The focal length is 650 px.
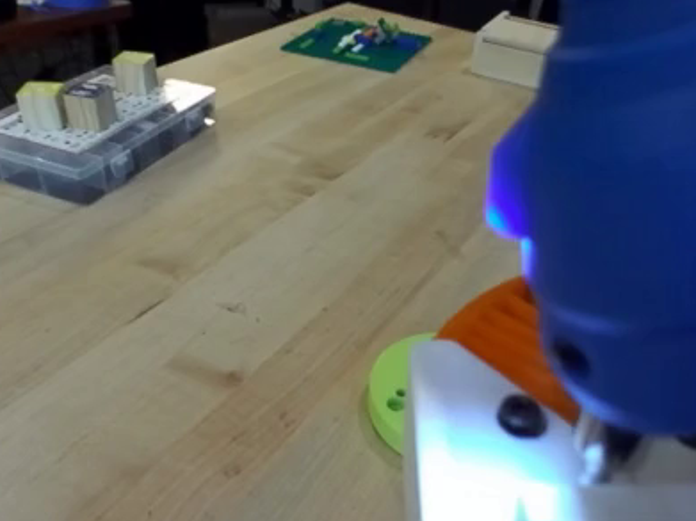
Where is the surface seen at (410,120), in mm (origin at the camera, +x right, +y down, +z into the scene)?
(67, -151, 691)

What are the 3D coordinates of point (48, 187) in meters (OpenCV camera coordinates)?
(-0.241, -0.059, 0.538)

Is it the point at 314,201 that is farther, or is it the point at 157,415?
the point at 314,201

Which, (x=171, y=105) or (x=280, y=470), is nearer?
(x=280, y=470)

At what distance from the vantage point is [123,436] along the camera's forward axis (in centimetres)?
34.8

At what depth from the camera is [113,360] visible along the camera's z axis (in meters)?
0.394

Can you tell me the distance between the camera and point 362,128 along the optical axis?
66.5 centimetres

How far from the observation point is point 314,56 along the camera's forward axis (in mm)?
829

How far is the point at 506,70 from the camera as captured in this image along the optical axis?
79.0 cm

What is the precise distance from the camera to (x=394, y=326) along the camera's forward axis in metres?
0.426

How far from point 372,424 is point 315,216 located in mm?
216

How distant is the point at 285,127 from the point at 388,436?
1.304ft

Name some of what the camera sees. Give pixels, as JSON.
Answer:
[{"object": "green holed disc", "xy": [396, 395]}]

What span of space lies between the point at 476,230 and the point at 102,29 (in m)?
1.230

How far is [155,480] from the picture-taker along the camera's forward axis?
32.7 cm

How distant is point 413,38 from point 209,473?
0.732 metres

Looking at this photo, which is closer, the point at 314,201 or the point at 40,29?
the point at 314,201

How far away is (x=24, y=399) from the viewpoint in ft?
1.202
